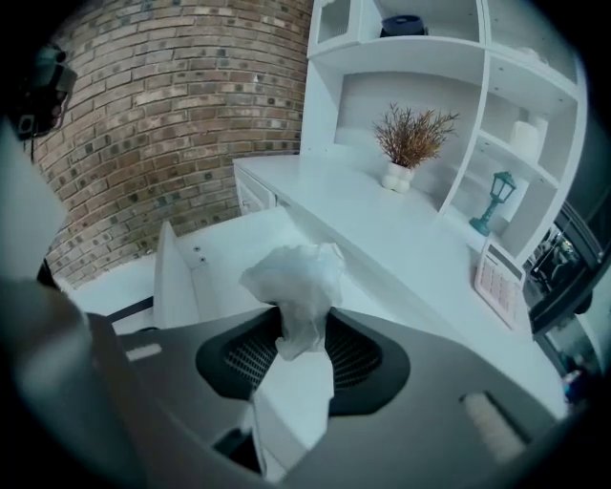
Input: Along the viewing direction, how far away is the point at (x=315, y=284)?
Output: 10.7 centimetres
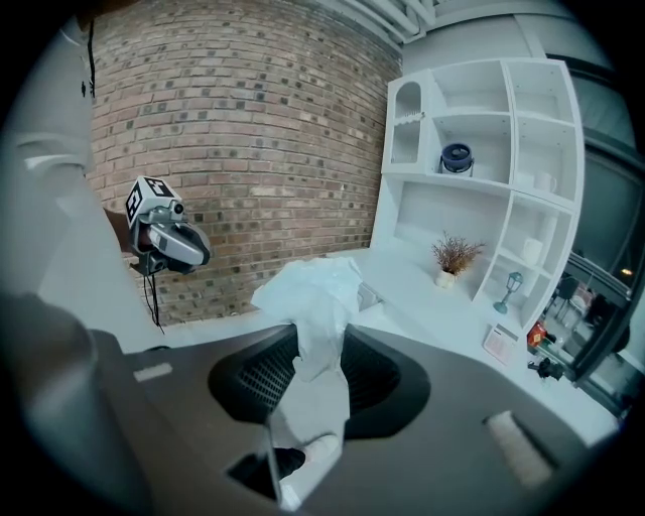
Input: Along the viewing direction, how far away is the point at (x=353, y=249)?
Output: 117.7 centimetres
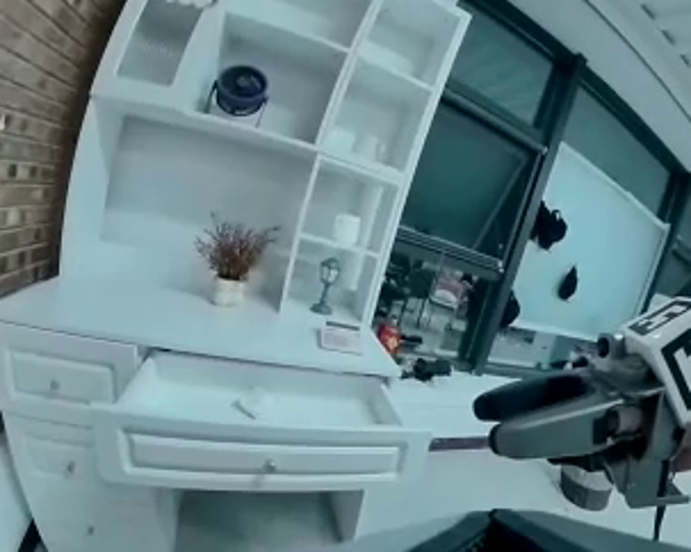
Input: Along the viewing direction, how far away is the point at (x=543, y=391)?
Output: 23.4 centimetres
